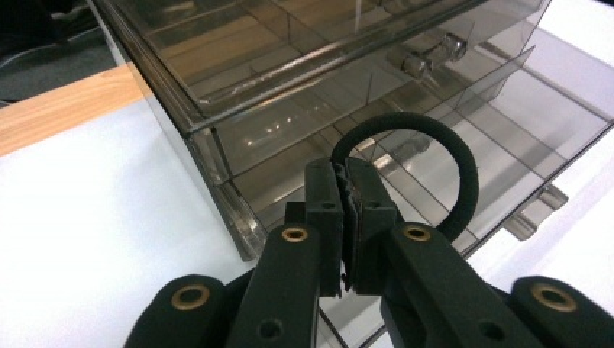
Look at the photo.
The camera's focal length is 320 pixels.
Input: How far from the camera would you say the spot at pixel column 469, row 97 is? Roughly is fine.
Output: Approximately 20 cm
Input: Taking depth into account, what's the distance between the spot at pixel column 469, row 97 and the spot at pixel column 49, row 63? Roughly is fine.
Output: Approximately 183 cm
Input: How far is the spot at pixel column 524, row 58 from where the picture was taken? Roughly is fine.
Output: Approximately 21 cm
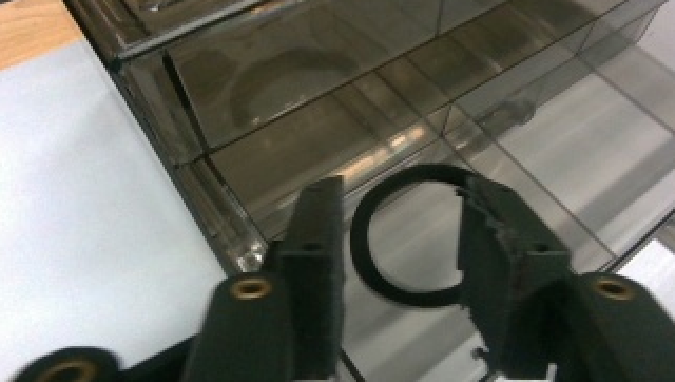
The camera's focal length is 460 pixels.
Input: How far from the camera would you say the spot at pixel column 228, row 260 is? Roughly is fine.
Output: Approximately 12 cm
Input: Taking depth into account, what's the distance between the spot at pixel column 389, row 347 and the spot at pixel column 239, row 281? Roughly is fine.
Output: Approximately 9 cm
Input: How far is the spot at pixel column 389, row 347 from where the picture was taken? Roughly is fine.
Output: Approximately 15 cm
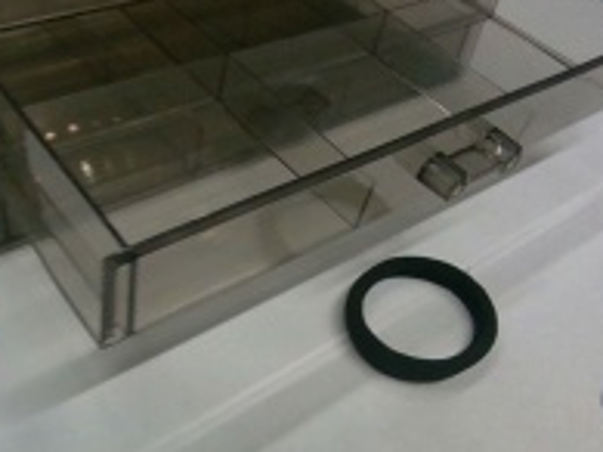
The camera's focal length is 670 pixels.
Input: How far from the camera would you say the spot at pixel column 326, row 388 is? Roughly is fine.
Output: Approximately 19 cm
Input: Taking depth into account, what's the distance between the spot at pixel column 326, row 388 and the spot at pixel column 360, row 311? Roughly is fine.
Output: Approximately 3 cm
Input: How far is the spot at pixel column 313, row 447 from where the picture was taken? Roughly is fine.
Output: Approximately 17 cm
